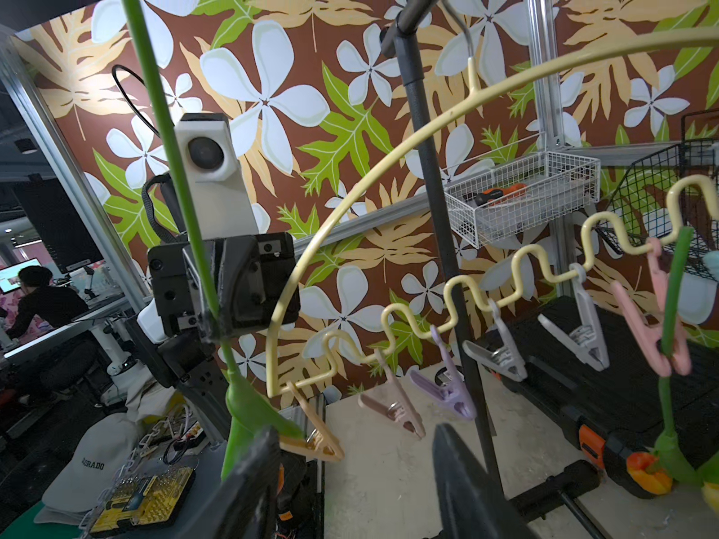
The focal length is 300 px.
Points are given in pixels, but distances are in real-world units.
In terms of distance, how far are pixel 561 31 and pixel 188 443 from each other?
1.216 m

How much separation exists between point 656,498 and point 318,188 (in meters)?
0.738

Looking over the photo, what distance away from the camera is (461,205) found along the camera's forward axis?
25.31 inches

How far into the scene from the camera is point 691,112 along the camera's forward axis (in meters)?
0.454

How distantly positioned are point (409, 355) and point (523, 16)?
786 millimetres

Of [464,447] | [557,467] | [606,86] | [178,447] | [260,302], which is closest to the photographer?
[464,447]

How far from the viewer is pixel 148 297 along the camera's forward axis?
0.676 m

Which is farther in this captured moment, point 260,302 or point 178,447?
point 178,447

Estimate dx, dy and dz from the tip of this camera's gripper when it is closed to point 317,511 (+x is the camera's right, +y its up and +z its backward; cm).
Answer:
(-7.8, -36.8, -46.3)

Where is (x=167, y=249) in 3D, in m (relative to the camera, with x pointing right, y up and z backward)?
(-0.131, 0.012, -0.203)

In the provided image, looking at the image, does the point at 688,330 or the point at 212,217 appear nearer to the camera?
the point at 212,217

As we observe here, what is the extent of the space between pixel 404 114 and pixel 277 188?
0.321 meters

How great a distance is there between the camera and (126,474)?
29.54 inches

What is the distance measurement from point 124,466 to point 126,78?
87.7 cm

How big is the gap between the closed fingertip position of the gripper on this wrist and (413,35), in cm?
27.8

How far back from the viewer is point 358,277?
766 mm

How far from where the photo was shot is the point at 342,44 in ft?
2.024

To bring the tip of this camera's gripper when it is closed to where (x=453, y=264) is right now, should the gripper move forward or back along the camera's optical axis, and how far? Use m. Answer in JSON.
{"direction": "forward", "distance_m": 0.223}

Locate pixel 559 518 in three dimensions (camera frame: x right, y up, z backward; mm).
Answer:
(289, -336, -444)

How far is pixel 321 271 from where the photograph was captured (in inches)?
29.42

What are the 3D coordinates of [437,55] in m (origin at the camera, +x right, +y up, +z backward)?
(0.167, 0.425, -0.648)

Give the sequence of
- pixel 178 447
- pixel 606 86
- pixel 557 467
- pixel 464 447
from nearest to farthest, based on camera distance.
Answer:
pixel 464 447, pixel 557 467, pixel 606 86, pixel 178 447

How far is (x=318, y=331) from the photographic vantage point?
0.794m

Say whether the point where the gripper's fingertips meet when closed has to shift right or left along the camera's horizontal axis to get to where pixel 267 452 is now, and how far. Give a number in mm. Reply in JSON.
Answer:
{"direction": "left", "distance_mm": 25}

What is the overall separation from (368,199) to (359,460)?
53.2 centimetres

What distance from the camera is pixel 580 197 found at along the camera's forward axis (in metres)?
0.605

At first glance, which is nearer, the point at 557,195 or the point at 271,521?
the point at 271,521
